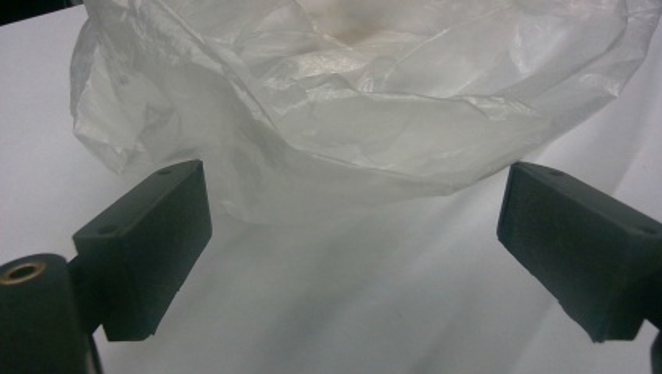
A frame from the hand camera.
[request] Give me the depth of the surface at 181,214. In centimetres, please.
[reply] roughly 7.8 centimetres
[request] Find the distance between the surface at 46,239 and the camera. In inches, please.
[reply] roughly 5.8 inches
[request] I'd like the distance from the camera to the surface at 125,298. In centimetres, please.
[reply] roughly 6.1 centimetres
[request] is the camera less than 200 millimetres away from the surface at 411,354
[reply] yes
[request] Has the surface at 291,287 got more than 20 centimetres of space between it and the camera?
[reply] no
